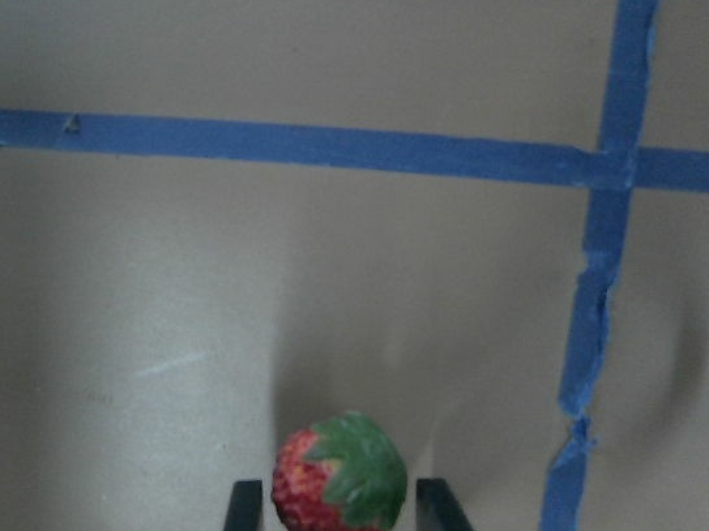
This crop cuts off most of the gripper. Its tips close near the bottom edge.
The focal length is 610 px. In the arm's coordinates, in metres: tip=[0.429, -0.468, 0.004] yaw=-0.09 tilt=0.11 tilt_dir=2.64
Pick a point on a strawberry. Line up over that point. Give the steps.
Strawberry: pixel (338, 491)
Where the gripper would land: (339, 516)
Error right in the image ≈ 0.001 m
Error up in the image ≈ 0.015 m
Image right, in the arm's axes = (cos(yaw), sin(yaw)) = (cos(-0.09), sin(-0.09)) = (0.996, -0.090)
Image up, in the arm's axes = (-sin(yaw), cos(yaw)) = (0.090, 0.996)
Move = error right * image right + error up * image up = 0.001 * (0.996, -0.090) + 0.015 * (0.090, 0.996) = (0.002, 0.015) m
Goal = tip + move = (0.429, -0.468) + (0.002, 0.015) = (0.431, -0.453) m
Length of the move = sqrt(0.002^2 + 0.015^2) = 0.015 m
Already lined up (within 0.02 m)? 0.015 < 0.02, so yes
